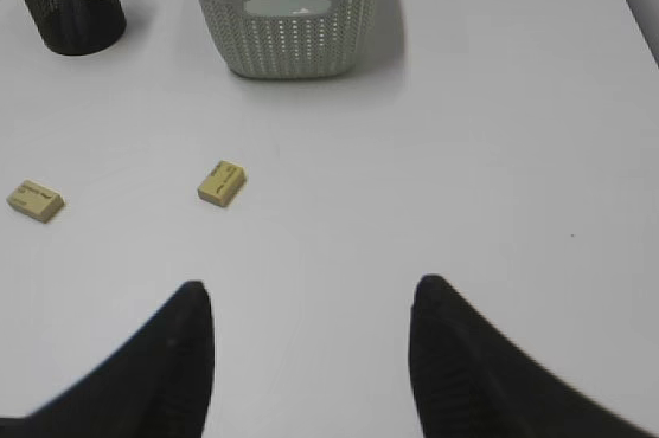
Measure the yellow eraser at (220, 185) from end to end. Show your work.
Physical span: about 3.3 cm
Edges: (209, 201), (236, 166)
Span in pixels = sqrt((236 - 209)^2 + (201 - 166)^2) = 44 px
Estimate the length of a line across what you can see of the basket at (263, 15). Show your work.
Physical span: about 13.1 cm
Edges: (203, 9), (373, 9)
Span in pixels = 373 - 203 = 170 px
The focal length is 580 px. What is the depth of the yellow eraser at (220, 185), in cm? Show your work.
Distance from the camera = focal length * physical span / span in pixels = 580 * 3.3 / 44 = 43.5 cm
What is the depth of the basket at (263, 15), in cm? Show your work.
Distance from the camera = focal length * physical span / span in pixels = 580 * 13.1 / 170 = 44.7 cm
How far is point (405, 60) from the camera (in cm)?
51.0
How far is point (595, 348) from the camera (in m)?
0.35
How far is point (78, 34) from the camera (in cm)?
51.2
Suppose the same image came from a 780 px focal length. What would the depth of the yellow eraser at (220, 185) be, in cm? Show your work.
Distance from the camera = focal length * physical span / span in pixels = 780 * 3.3 / 44 = 58.5 cm
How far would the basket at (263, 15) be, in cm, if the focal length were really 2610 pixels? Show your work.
Distance from the camera = focal length * physical span / span in pixels = 2610 * 13.1 / 170 = 201.1 cm
